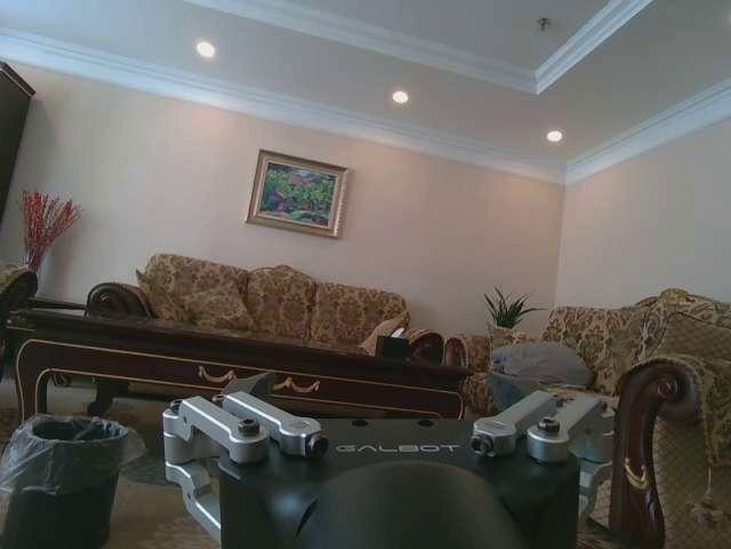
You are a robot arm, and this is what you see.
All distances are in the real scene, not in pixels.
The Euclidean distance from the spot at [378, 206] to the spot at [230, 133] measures 1.43 meters.
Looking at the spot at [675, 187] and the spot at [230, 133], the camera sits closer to the spot at [675, 187].
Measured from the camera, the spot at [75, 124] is 3.55 meters away.
